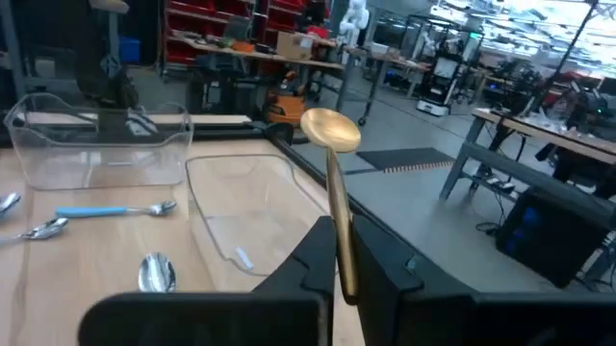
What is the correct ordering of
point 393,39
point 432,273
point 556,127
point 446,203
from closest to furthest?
point 432,273 → point 556,127 → point 446,203 → point 393,39

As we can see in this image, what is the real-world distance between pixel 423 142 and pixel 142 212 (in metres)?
4.084

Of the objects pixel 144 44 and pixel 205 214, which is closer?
pixel 205 214

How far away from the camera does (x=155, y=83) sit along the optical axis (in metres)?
3.484

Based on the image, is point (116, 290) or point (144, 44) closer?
point (116, 290)

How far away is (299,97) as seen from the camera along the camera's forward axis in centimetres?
329.0

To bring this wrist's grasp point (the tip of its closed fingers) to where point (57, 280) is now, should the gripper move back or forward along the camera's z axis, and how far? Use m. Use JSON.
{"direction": "forward", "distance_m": 0.234}

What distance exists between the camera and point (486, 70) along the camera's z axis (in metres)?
4.994

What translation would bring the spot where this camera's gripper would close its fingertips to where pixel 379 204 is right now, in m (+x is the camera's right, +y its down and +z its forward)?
(0.526, 0.233, 2.347)

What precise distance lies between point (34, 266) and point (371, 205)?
2203 mm

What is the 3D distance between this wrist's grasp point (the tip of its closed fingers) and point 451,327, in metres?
0.068

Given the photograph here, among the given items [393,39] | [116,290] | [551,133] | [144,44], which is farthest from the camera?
[393,39]

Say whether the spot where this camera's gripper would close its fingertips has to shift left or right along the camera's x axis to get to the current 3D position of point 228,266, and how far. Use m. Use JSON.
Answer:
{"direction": "left", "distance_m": 0.123}

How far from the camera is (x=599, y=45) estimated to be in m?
3.270

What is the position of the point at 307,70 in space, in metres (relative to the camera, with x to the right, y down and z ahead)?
(-0.047, -1.159, 3.543)

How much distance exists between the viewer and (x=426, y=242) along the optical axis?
213.9 centimetres

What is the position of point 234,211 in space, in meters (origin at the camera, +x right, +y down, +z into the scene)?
(-0.132, 0.068, 0.533)

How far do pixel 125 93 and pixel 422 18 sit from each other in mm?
5681

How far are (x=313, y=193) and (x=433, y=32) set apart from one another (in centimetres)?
562.6

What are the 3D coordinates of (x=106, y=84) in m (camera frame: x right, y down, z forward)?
(-0.384, -0.165, 0.577)

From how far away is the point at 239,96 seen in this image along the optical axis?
9.901 ft

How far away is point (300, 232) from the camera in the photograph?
1.732ft

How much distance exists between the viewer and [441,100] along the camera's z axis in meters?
5.331

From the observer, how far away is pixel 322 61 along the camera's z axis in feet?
12.023

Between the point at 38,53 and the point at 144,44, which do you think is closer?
the point at 38,53

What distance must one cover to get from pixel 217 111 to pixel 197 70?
0.441 meters

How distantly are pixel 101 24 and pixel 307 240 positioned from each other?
0.652 meters
